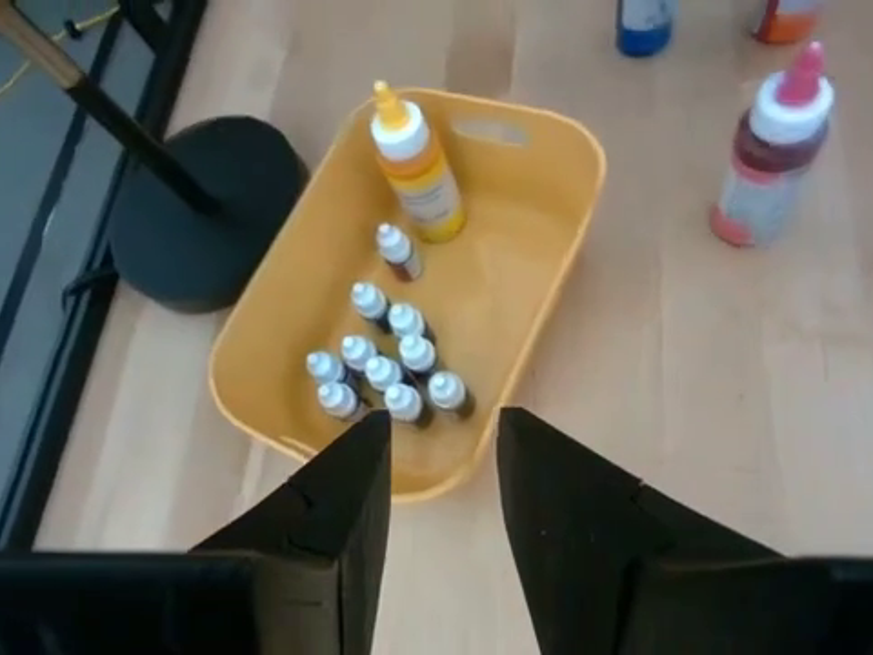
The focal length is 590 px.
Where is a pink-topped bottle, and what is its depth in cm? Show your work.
Position in the image: (781, 135)
Opposite edges: (739, 127), (811, 159)
Size in pixels = √((811 - 739)² + (159 - 127)²) = 79 px
Actual size ≈ 3.3 cm
Depth = focal length × actual size / size in pixels = 590 × 3.3 / 79 = 24.6 cm
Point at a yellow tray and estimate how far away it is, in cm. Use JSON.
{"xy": [526, 155], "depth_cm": 32.0}
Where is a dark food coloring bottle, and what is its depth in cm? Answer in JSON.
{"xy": [368, 299], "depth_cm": 32.5}
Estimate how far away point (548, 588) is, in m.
0.080
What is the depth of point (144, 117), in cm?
48.5
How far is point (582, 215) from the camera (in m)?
0.312
